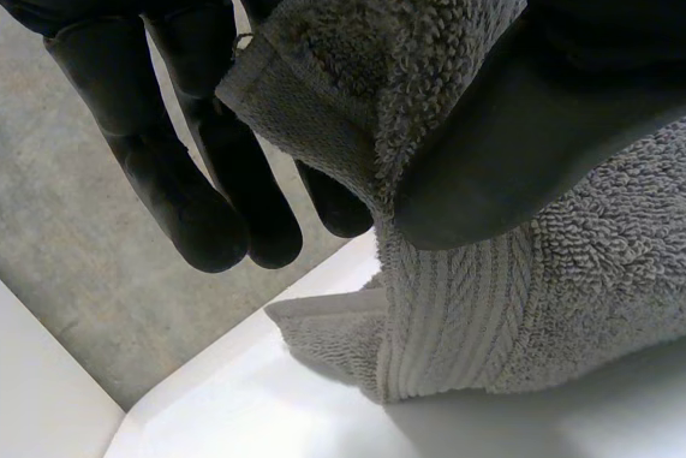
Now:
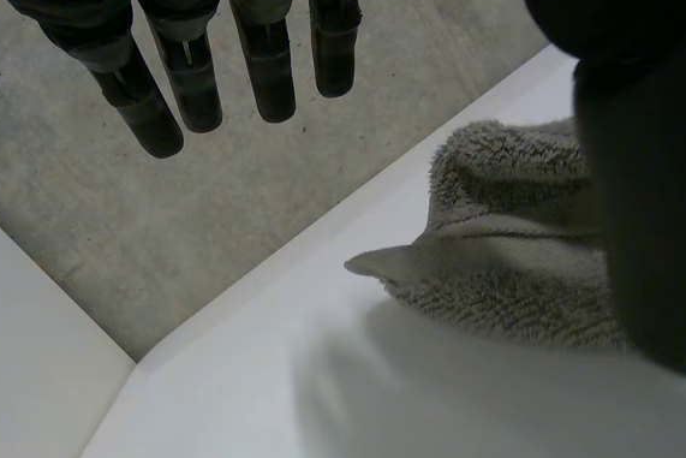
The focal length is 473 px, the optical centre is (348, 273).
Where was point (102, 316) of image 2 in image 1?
[95, 368]
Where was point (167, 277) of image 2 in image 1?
[158, 331]
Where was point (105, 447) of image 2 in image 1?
out of view
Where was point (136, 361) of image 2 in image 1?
[125, 410]
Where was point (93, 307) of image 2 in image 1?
[87, 359]
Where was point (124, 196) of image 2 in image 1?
[122, 259]
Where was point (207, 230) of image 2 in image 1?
[196, 289]
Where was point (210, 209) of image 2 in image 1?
[200, 271]
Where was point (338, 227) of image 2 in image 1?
[315, 292]
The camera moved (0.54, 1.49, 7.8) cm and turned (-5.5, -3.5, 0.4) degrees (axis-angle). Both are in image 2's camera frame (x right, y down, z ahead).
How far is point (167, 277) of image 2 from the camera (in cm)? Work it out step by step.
Same point in image 1: (158, 331)
Lens distortion: small
Corrected for the turn = (158, 331) rotated by (5.5, 3.5, -0.4) degrees = (192, 286)
Shift in x = 192 − 167 = 25 px
Pixels from centre = 192 − 348 = -156 px
Depth = (focal length × move right − pixels from centre × move ahead) ÷ shift = (473 × 0.54 − (-156) × 7.8) ÷ 25 = (255.42 − (-1216.8)) ÷ 25 = 1472.22 ÷ 25 = 58.9 cm
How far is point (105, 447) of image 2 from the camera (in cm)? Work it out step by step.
Same point in image 1: out of view, so can't triangulate
Estimated depth ≈ 38.0 cm
